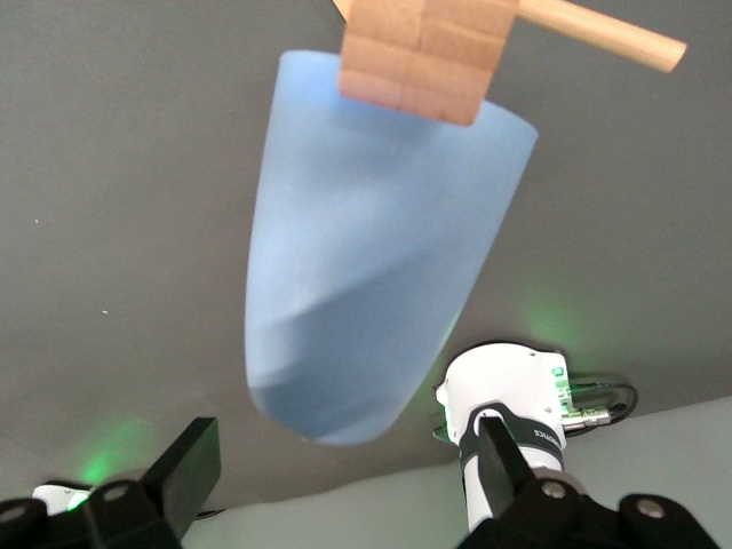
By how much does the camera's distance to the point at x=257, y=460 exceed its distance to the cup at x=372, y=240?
27.1in

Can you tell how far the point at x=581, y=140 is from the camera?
16.5in

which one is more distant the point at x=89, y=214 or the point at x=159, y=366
the point at x=159, y=366

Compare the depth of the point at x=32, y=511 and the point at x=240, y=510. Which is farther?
the point at x=240, y=510

